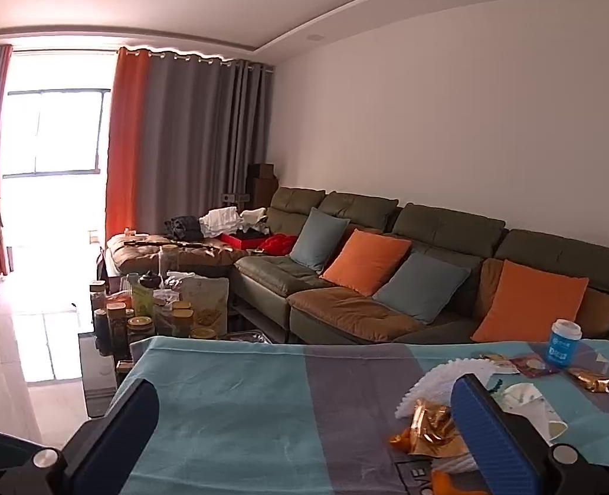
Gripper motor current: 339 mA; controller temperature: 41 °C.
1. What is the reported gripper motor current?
339 mA
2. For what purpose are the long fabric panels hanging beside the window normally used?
Blocking light and providing privacy
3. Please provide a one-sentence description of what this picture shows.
A gripper is positioned over a table with a striped cloth and scattered items, in a living room with a long sofa, cushions, and curtains beside a bright window.
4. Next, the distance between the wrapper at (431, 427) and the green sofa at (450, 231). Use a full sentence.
The wrapper at (431, 427) and the green sofa at (450, 231) are 1.82 m apart.
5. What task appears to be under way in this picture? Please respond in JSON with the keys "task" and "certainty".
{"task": "tidying or picking up items from a cloth-covered table", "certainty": "low"}
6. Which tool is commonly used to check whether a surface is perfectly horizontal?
A spirit level
